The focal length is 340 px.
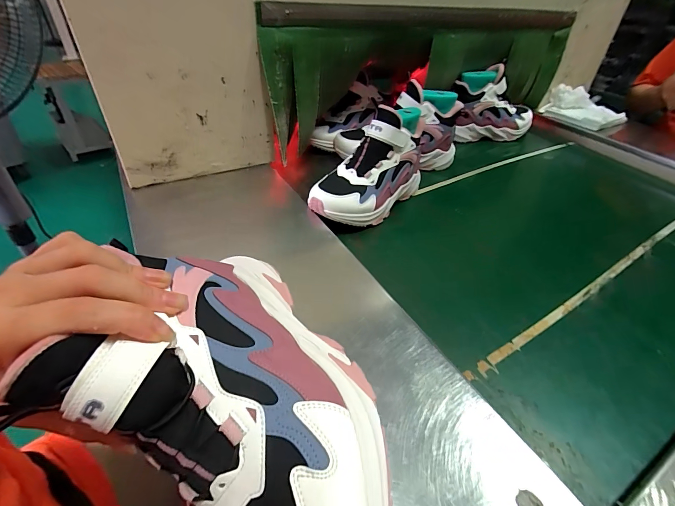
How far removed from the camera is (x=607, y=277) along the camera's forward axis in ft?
1.57

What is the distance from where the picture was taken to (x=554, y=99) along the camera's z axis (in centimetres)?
93.8

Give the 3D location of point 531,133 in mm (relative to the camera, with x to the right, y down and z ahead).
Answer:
(502, -310, 877)

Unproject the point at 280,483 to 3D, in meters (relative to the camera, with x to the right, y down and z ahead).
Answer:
(-0.038, 0.154, 0.234)

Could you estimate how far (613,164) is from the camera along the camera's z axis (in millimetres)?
829

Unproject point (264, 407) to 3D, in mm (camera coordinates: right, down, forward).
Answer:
(-39, 83, 187)

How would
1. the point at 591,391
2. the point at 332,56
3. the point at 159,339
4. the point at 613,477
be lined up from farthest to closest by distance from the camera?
1. the point at 332,56
2. the point at 591,391
3. the point at 613,477
4. the point at 159,339

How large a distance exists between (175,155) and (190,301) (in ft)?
1.30

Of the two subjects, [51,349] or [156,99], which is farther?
[156,99]

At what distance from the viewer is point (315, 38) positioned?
55.1 centimetres

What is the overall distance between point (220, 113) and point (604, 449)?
0.62m

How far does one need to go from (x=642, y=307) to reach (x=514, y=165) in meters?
0.59

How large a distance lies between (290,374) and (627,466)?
0.31 meters

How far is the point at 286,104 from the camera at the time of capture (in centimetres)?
58.6

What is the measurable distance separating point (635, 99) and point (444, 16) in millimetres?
832

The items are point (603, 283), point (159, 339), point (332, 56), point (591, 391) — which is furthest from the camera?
point (332, 56)

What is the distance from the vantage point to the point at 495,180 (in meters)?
0.96

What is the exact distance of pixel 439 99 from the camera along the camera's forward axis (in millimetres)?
641

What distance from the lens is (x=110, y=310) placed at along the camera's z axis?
0.18m

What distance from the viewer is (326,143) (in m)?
0.72

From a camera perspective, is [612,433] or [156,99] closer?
[612,433]

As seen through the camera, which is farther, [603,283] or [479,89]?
[479,89]

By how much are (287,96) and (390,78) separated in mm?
275
